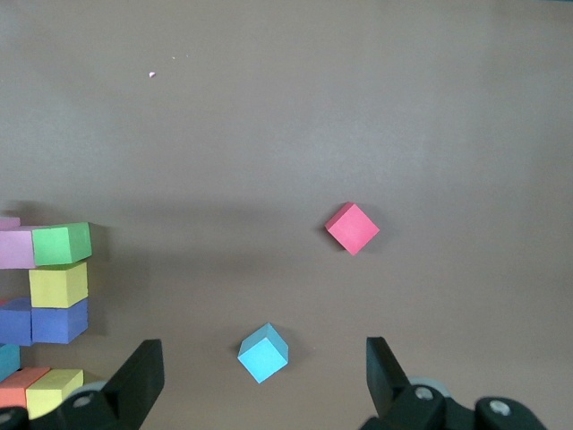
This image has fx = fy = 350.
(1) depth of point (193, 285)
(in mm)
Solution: About 616mm.
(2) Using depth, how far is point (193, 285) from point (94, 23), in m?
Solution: roughly 0.470m
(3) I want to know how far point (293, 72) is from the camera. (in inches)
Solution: It's about 22.7in away.
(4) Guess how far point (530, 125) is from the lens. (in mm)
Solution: I'd say 584mm.
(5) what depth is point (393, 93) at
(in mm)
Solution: Roughly 580mm from the viewpoint.
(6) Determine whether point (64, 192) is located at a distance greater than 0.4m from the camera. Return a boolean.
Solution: true
